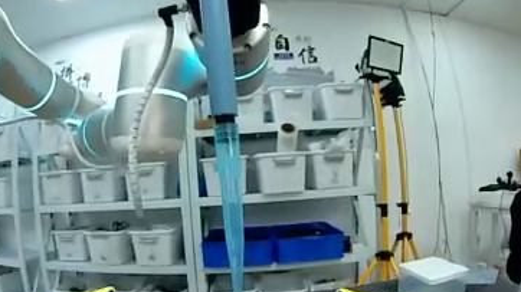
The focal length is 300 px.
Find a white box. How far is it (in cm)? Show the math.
Pixel: (281, 170)
Edge pixels: (258, 173), (304, 173)
Size in the image = 304 − 258 = 46 px
Physical size ≈ 26.6 cm
Depth = focal length × physical size ÷ size in the image = 300 × 26.6 ÷ 46 = 173.5 cm
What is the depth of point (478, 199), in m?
1.79
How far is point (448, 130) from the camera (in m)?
2.18
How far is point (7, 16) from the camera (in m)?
1.87
